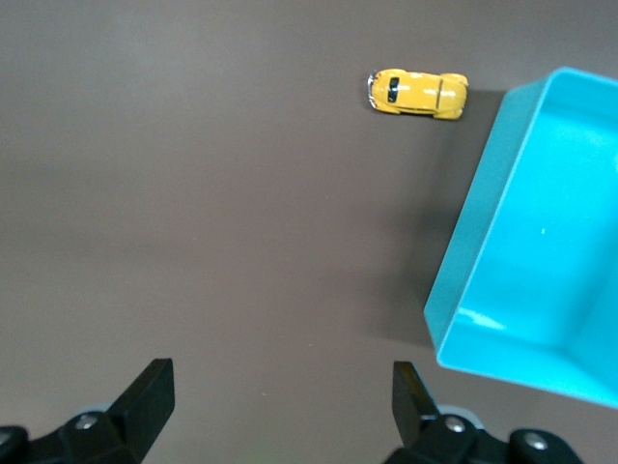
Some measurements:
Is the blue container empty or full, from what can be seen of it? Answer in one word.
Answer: Empty
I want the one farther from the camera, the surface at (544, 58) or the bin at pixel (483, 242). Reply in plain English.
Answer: It's the surface at (544, 58).
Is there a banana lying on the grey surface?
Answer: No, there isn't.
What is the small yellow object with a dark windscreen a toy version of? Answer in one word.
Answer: Car
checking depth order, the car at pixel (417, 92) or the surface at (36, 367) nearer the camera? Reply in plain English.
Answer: Pretty sure it's the car at pixel (417, 92).
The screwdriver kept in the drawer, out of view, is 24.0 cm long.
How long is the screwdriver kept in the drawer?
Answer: 24.0 cm
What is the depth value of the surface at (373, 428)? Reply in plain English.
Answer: That's 0.573 m.
